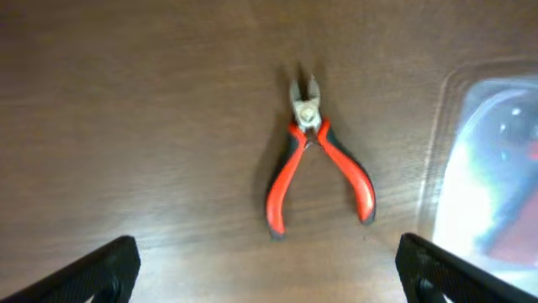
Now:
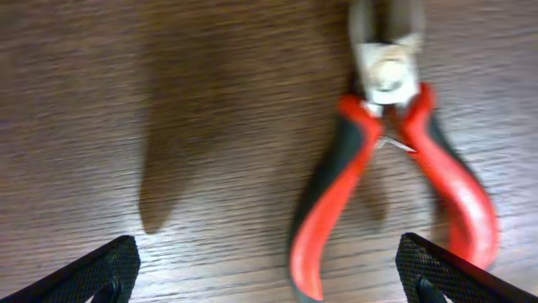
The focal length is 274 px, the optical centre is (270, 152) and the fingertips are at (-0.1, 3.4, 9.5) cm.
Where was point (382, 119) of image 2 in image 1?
[307, 135]
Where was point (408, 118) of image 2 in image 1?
[318, 134]
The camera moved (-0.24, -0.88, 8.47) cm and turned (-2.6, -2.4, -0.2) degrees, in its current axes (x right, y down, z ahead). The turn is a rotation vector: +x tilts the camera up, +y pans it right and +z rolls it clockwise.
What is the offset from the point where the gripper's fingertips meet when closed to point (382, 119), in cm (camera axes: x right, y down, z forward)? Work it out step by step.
In image 1: (307, 135)
Lens distortion: small
Without the rotation = (307, 135) rotated by (2.6, 2.4, 0.2) degrees = (319, 122)
Parallax in x = 319 - 382 = -63 px
Pixels from centre = 319 - 270 = 49 px
Depth = (focal length × move right - pixels from centre × move ahead) / parallax = (274 × (-0.24) - 49 × 8.47) / (-63) = (-65.76 - 415.03) / (-63) = -480.79 / (-63) = 7.6 cm
Right of the camera = (x - centre x) × depth / focal length = (382 - 270) × 7.6 / 274 = 3.1 cm
Down from the camera = (y - centre y) × depth / focal length = (119 - 152) × 7.6 / 274 = -0.9 cm
From the fingertips = (right, down, depth) - fingertips = (3.1, -0.9, 7.6) - (-0.1, 3.4, 9.5) = (3.2, -4.3, -1.9) cm
Between the fingers? no
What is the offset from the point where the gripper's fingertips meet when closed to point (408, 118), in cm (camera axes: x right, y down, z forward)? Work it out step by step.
In image 1: (318, 134)
Lens distortion: small
Without the rotation = (318, 134) rotated by (2.6, 2.4, 0.2) degrees = (330, 121)
Parallax in x = 330 - 408 = -78 px
Pixels from centre = 330 - 270 = 60 px
Depth = (focal length × move right - pixels from centre × move ahead) / parallax = (274 × (-0.24) - 60 × 8.47) / (-78) = (-65.76 - 508.2) / (-78) = -573.96 / (-78) = 7.4 cm
Right of the camera = (x - centre x) × depth / focal length = (408 - 270) × 7.4 / 274 = 3.7 cm
Down from the camera = (y - centre y) × depth / focal length = (118 - 152) × 7.4 / 274 = -0.9 cm
From the fingertips = (right, down, depth) - fingertips = (3.7, -0.9, 7.4) - (-0.1, 3.4, 9.5) = (3.8, -4.3, -2.1) cm
Between the fingers? no
